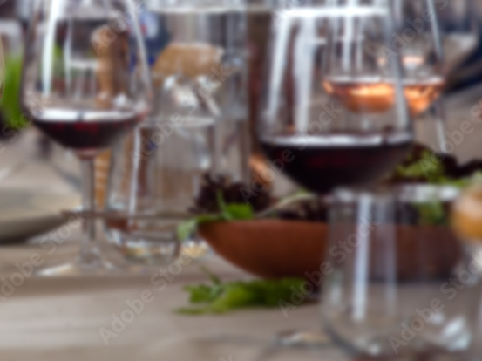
Query: Could you tell me how far apart the green herb garnish seen at (239, 294) and the wooden bowl seen at (311, 248) really are?
Result: 5cm
Query: How much distance separates the camera from the wooden bowl seen at (311, 248)?
Result: 89cm
Query: From the camera, how far is the green herb garnish seen at (239, 294)?
Result: 90cm
